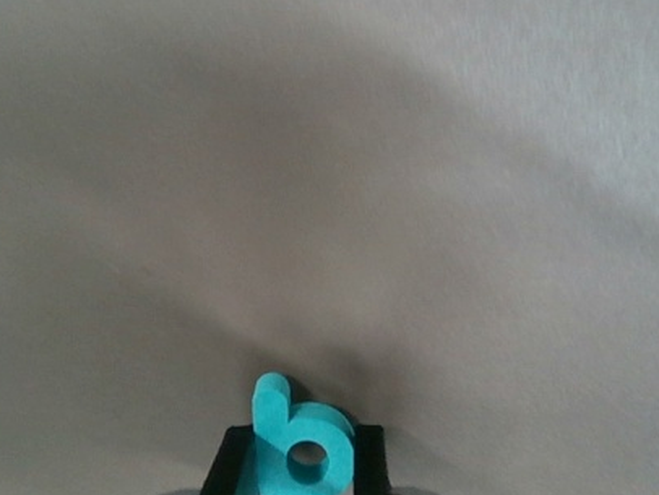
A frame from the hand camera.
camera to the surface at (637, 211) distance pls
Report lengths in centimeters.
14
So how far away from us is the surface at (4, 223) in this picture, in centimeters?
15
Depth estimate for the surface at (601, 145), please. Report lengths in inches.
5
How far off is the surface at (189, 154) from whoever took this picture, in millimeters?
146
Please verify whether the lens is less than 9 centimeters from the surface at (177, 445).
No
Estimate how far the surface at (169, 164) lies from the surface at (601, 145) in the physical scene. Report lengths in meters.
0.10
